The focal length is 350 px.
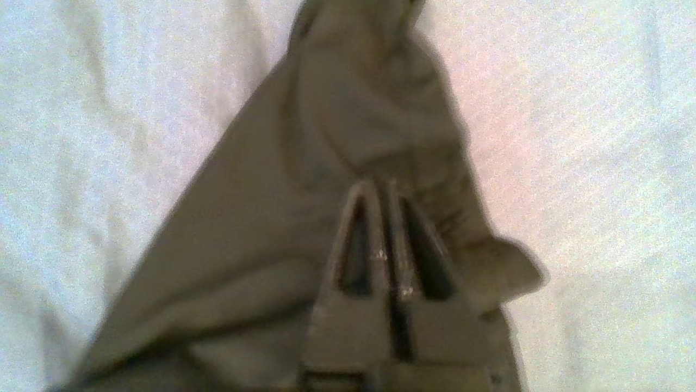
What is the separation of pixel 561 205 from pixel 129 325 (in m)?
0.203

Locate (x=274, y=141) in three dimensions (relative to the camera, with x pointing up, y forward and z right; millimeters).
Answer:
(22, 140, -30)

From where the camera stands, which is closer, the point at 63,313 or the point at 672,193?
the point at 63,313

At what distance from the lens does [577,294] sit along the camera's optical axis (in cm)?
17.6

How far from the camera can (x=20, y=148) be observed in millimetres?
137

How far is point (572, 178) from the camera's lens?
0.182m

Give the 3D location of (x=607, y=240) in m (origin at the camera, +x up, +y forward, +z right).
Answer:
(-0.023, 0.181, 0.135)

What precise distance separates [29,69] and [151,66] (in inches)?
1.77

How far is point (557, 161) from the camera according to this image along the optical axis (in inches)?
7.15

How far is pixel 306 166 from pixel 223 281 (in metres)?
0.055

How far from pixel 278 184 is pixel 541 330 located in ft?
0.481

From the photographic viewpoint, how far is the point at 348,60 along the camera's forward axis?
5.41 inches

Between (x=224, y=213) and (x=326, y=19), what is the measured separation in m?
0.087

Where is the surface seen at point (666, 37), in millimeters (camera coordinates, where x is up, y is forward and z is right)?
(91, 197, 181)

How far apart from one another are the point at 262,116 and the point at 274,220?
0.138 feet

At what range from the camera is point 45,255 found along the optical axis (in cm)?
13.5

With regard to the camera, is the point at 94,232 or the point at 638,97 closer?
the point at 94,232

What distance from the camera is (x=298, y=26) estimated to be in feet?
0.470

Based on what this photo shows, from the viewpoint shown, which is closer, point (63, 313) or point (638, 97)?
point (63, 313)

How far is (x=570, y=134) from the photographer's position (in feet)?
0.605

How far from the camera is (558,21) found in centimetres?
18.9
